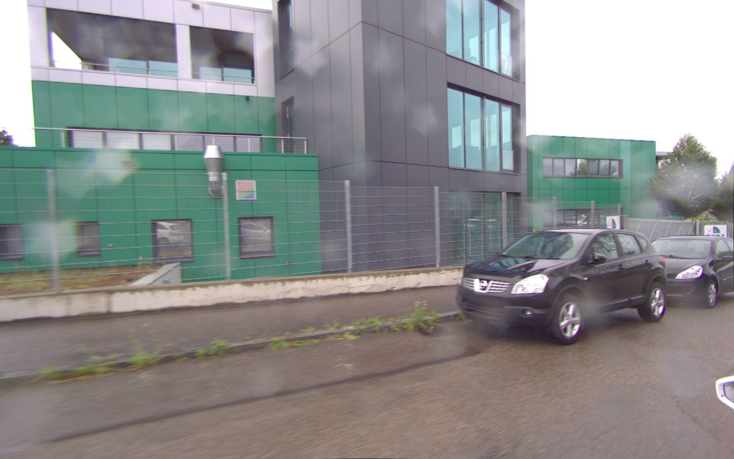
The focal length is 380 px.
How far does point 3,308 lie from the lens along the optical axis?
552 cm

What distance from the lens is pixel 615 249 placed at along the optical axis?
6.18 meters

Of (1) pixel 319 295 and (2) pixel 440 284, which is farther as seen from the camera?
(2) pixel 440 284

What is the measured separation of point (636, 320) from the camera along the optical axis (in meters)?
6.54

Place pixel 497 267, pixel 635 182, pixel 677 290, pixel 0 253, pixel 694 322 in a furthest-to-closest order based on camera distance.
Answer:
1. pixel 635 182
2. pixel 0 253
3. pixel 677 290
4. pixel 694 322
5. pixel 497 267

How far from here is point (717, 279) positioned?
27.1ft

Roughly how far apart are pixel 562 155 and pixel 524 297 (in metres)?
29.8

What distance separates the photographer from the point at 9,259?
1138 centimetres

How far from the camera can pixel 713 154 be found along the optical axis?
27.9 metres

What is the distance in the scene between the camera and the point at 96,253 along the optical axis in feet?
39.9

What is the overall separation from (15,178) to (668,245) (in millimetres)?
18506

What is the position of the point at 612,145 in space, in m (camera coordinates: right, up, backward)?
(20.77, 7.09, -32.23)

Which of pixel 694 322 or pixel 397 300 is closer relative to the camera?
pixel 694 322

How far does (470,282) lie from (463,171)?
10.3 metres

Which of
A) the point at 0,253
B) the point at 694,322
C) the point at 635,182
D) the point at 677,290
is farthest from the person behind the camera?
the point at 635,182

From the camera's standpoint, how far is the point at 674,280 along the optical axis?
793cm

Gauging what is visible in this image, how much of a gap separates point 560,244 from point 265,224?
10.3m

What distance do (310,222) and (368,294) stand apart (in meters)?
6.64

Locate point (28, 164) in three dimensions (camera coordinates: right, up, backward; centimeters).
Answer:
(-1042, 198, -1147)

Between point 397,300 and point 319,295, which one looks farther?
point 397,300

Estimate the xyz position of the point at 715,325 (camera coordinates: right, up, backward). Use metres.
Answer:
(5.69, -1.47, -6.19)

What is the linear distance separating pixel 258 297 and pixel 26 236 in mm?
9490

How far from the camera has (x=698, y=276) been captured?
25.9ft
